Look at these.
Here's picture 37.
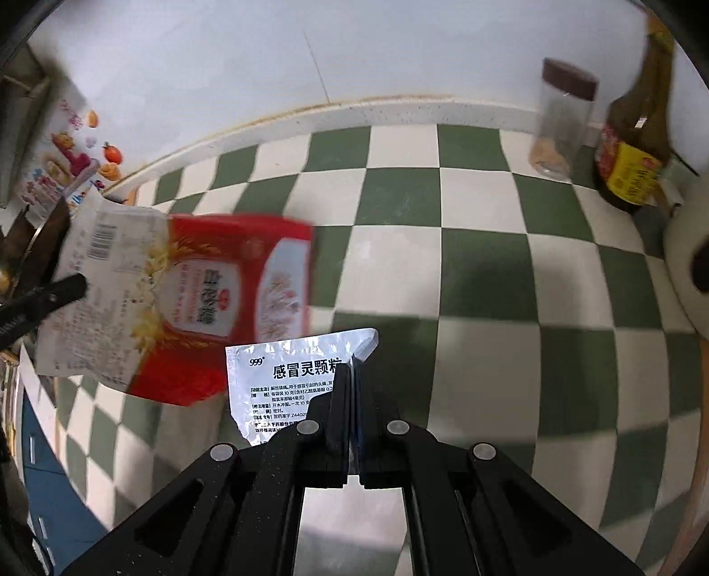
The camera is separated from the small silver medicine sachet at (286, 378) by 0.12 m.
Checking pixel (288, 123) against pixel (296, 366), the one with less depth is pixel (296, 366).
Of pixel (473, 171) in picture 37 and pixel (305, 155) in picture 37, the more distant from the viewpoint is pixel (305, 155) in picture 37.
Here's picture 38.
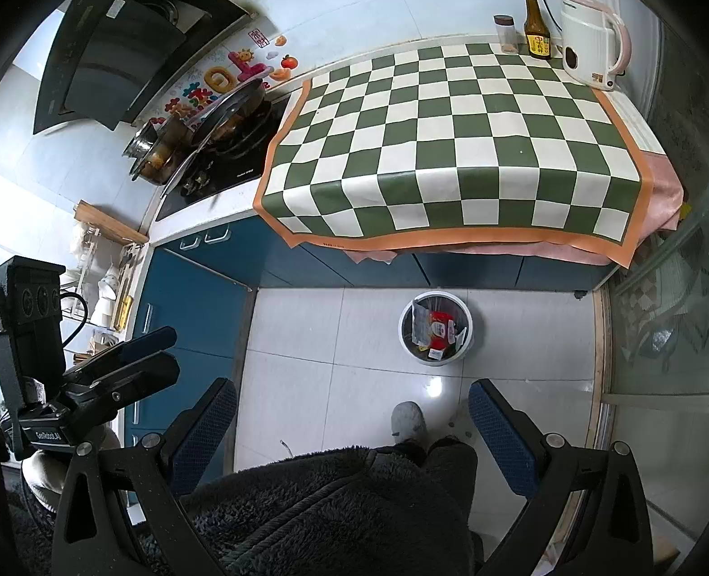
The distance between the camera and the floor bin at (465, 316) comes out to 0.86 m.
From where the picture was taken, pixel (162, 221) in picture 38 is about 0.94 m away.
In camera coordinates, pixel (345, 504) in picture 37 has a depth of 0.12 m.
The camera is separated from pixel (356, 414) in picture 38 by 1.13 m.
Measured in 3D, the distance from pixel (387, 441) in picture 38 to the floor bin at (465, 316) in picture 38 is 0.62 m.
